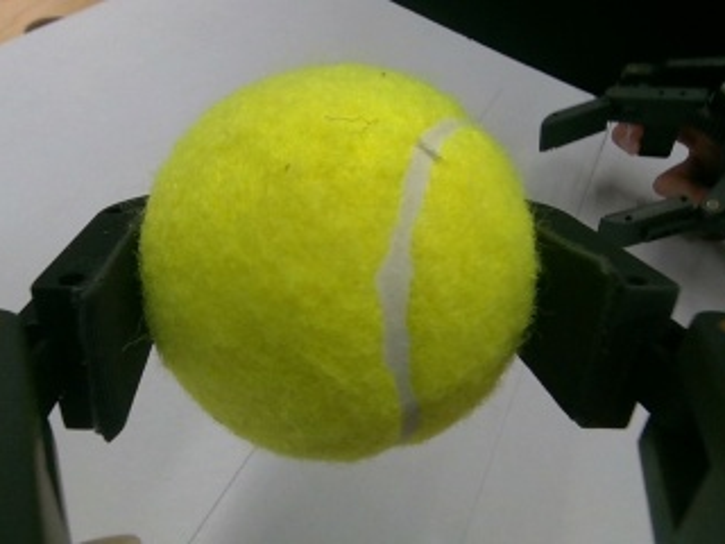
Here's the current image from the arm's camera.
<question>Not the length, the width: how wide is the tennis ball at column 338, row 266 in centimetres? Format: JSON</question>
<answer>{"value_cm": 5.4}</answer>
